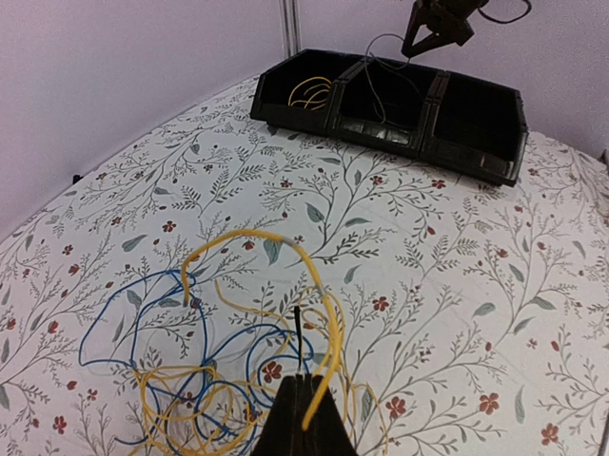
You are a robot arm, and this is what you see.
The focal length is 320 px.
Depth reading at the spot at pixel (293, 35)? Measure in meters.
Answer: 0.696m.
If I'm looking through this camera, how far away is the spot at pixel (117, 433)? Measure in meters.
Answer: 0.188m.
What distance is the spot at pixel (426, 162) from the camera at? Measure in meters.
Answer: 0.381m.
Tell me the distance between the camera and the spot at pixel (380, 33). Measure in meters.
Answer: 0.583m.
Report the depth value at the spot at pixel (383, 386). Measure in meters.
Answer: 0.212m.
